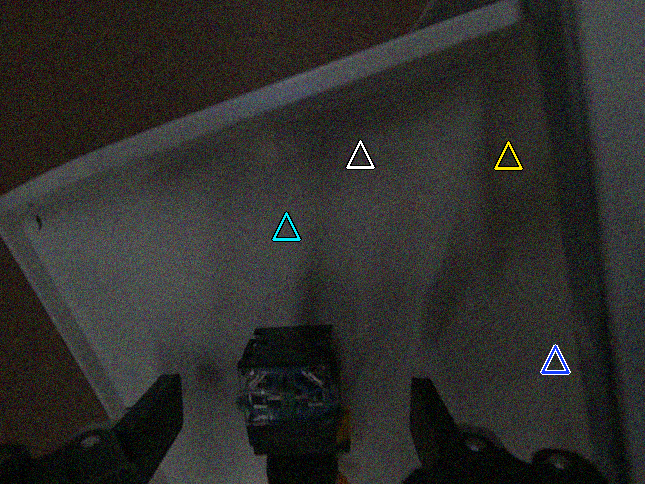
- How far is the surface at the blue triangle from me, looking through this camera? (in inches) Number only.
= 6.4
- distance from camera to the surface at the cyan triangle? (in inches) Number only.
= 5.9
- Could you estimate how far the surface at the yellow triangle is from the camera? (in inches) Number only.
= 5.3
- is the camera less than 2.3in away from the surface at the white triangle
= no
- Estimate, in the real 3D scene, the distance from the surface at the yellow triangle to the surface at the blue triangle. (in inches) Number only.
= 3.5
